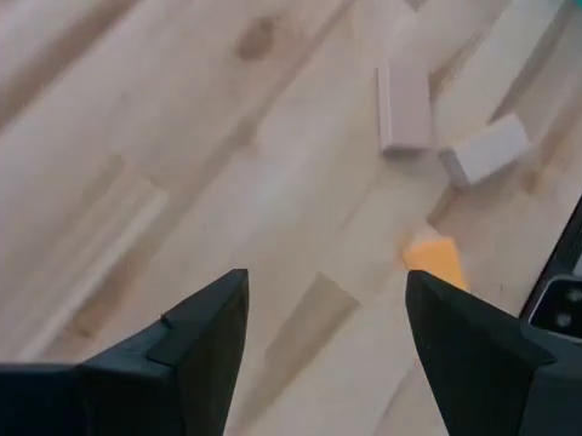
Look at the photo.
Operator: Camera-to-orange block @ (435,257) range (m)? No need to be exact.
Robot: Roughly 0.24 metres.
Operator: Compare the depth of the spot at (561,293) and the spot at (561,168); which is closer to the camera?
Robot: The spot at (561,293).
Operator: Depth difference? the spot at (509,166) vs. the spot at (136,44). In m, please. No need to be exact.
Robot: Roughly 0.05 metres.
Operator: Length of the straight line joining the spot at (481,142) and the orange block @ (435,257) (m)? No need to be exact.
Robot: Roughly 0.09 metres.
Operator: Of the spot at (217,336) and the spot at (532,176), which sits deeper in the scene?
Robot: The spot at (532,176).
